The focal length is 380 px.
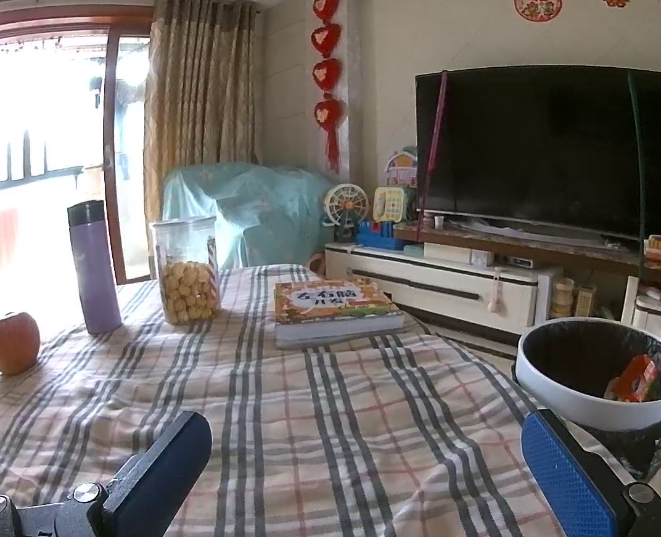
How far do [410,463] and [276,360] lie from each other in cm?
19.8

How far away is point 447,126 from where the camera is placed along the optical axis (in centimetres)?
165.9

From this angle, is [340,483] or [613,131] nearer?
[340,483]

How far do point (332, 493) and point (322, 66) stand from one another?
2439 millimetres

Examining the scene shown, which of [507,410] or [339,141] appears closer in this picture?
[507,410]

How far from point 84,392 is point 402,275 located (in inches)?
61.97

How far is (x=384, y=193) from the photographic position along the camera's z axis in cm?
200.7

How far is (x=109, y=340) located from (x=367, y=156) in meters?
2.048

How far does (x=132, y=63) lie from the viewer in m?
2.424

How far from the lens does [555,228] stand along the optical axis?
1.397m

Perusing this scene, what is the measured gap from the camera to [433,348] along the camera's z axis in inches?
15.51

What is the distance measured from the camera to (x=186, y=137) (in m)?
2.486

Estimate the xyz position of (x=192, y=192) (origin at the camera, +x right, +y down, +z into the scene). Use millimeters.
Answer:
(-850, -473, 2202)

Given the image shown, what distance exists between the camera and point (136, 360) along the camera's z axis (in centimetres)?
41.4

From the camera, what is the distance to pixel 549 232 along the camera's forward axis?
141.8 centimetres

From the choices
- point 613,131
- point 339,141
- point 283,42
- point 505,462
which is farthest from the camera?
point 283,42

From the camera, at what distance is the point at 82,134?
122.56 inches

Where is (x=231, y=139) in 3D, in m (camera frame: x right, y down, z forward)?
(-0.774, -1.004, 2.776)

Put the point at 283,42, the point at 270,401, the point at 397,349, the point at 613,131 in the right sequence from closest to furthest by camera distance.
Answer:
the point at 270,401 → the point at 397,349 → the point at 613,131 → the point at 283,42

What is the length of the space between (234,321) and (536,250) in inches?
48.27

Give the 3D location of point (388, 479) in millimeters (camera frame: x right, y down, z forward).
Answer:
(37, 140, 223)

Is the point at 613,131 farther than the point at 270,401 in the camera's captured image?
Yes

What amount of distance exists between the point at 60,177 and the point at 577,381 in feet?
13.918
